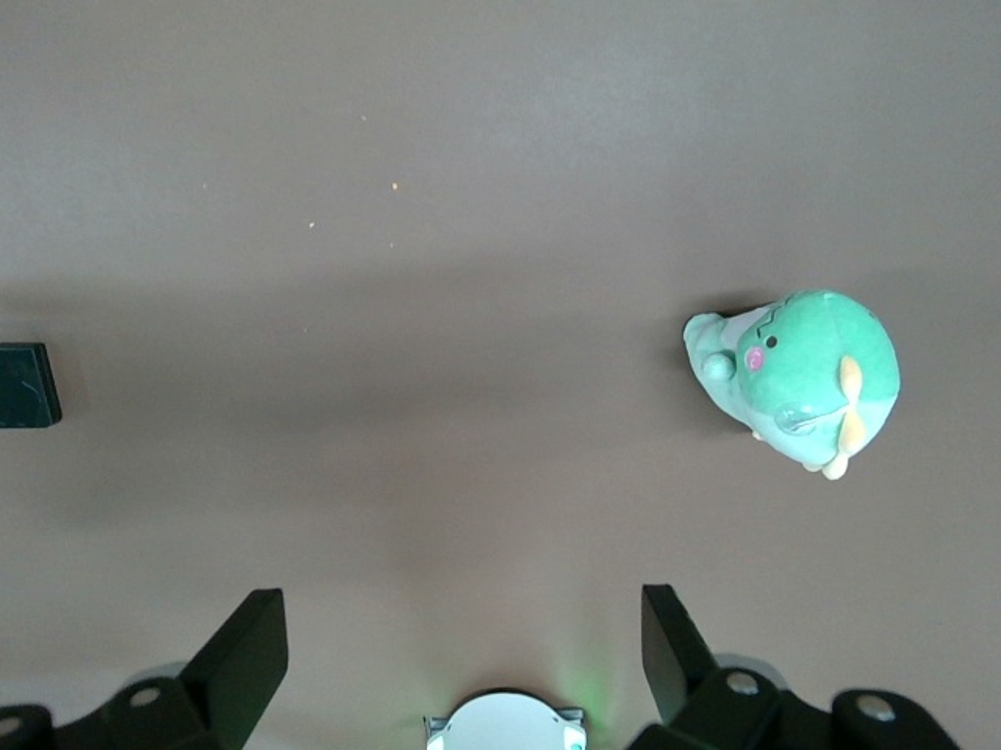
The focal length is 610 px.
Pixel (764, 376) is 0.150m above the table.
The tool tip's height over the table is 0.410m.
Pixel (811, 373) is 0.169m above the table.
